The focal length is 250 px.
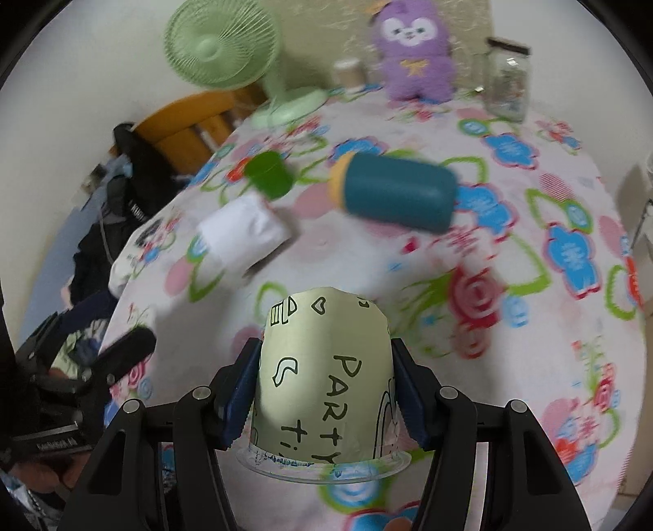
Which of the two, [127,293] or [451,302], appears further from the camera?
[127,293]

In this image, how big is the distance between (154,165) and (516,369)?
3.631ft

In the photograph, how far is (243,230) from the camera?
206 millimetres

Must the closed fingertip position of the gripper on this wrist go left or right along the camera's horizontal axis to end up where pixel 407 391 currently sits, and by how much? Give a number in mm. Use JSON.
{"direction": "right", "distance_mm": 29}

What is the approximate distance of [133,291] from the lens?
12.37 inches

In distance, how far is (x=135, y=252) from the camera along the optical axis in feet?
1.569

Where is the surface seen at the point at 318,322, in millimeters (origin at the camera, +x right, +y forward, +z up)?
(-2, 88, -15)

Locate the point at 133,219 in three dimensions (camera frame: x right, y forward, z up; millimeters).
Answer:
(-724, 730, 226)

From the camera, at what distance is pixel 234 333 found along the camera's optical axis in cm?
22.4

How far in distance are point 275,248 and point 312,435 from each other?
7.48 inches

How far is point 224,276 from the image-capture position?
0.263 metres

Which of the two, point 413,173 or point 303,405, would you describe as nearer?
point 303,405

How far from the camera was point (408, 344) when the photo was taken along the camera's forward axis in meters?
0.175

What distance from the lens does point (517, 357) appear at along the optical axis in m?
0.141

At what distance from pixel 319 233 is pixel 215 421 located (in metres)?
0.208

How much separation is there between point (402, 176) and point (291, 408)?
0.182 meters

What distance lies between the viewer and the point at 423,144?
27.5cm

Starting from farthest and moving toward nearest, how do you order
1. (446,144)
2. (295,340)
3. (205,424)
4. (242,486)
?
(446,144) > (242,486) > (295,340) > (205,424)

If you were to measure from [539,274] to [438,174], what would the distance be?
127 millimetres

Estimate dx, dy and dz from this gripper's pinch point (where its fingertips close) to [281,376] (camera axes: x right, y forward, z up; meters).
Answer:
(-0.016, -0.048, 0.003)

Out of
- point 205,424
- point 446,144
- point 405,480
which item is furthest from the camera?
point 446,144

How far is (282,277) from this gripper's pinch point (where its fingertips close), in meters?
0.121

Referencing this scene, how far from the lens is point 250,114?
1.746 ft

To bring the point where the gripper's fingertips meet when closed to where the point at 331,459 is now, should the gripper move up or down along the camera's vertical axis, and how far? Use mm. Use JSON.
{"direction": "down", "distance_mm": 20}

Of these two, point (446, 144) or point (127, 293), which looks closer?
point (446, 144)

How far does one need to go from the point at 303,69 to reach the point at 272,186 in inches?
15.67

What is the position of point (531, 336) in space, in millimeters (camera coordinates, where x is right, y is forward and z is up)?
(160, 143, -44)
